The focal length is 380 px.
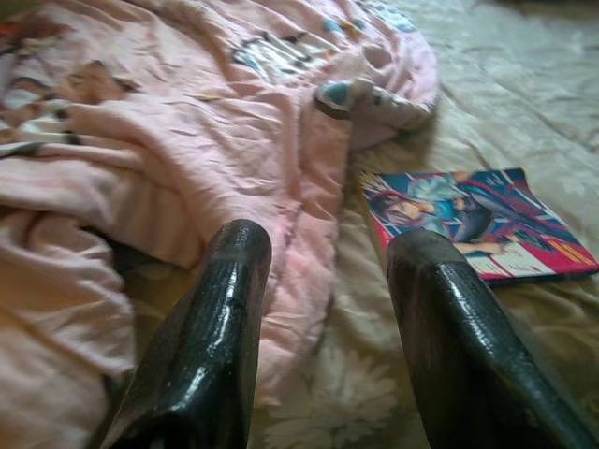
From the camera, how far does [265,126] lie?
373 mm

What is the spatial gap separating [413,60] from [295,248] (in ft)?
1.56

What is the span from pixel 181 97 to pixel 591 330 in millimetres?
441

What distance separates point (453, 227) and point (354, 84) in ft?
0.58

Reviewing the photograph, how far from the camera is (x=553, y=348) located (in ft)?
1.11

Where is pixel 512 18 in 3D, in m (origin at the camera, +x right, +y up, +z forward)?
(0.533, 0.513, 0.922)

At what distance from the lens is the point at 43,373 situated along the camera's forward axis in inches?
7.91

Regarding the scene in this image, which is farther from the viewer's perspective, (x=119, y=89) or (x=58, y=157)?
(x=119, y=89)

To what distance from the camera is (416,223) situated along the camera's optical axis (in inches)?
14.81

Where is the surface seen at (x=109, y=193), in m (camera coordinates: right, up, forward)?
(-0.131, 0.022, 0.260)

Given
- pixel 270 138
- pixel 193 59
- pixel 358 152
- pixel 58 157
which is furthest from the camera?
pixel 193 59

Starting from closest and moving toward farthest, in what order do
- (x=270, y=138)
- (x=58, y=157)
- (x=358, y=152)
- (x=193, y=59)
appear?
(x=58, y=157), (x=270, y=138), (x=358, y=152), (x=193, y=59)

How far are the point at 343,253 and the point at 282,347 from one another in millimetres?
118

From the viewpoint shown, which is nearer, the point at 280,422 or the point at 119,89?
the point at 280,422

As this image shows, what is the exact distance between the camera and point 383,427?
31.5 cm

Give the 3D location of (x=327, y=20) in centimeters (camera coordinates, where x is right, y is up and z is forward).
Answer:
(5.2, 37.5, 68.7)

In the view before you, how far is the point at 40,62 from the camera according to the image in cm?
48.6

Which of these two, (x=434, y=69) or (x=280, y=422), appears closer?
(x=280, y=422)

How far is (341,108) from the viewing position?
0.38 m

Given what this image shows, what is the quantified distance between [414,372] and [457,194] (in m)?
0.37

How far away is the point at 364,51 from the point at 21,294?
0.50 meters

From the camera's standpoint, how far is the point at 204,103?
366 millimetres

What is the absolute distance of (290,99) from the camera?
15.44 inches
